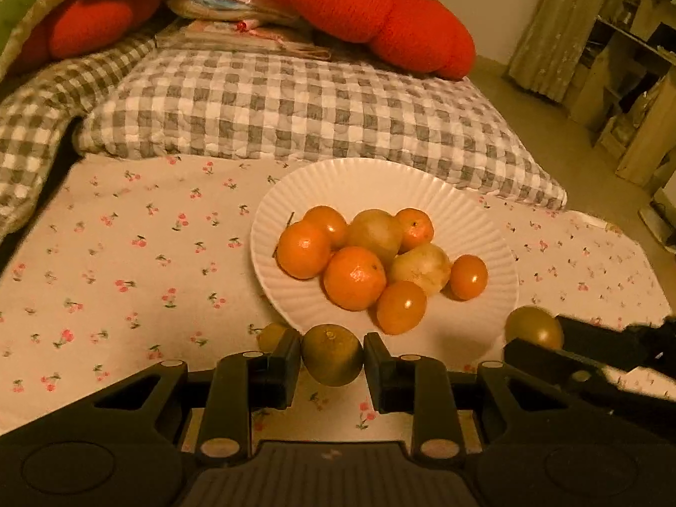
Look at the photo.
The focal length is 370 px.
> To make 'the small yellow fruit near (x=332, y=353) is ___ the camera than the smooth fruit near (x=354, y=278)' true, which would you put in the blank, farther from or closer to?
Closer to
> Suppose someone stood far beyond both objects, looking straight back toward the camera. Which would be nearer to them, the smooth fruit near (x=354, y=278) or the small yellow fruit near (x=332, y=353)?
The smooth fruit
